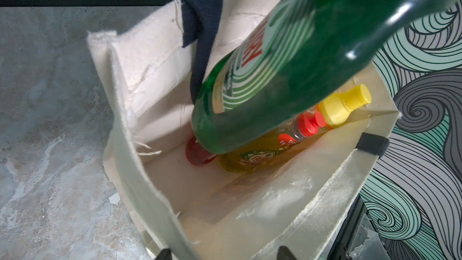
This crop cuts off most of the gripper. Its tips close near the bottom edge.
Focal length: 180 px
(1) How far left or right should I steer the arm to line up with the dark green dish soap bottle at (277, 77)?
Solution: The off-center distance of the dark green dish soap bottle at (277, 77) from the gripper centerline is 29mm to the right.
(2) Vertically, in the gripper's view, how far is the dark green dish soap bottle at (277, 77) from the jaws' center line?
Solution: Aligning the fingers with the dark green dish soap bottle at (277, 77), as seen in the wrist camera, takes a vertical move of 77mm up.
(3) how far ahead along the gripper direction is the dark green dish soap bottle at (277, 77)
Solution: The dark green dish soap bottle at (277, 77) lies ahead of the gripper tips, along the gripper axis, by 42mm.
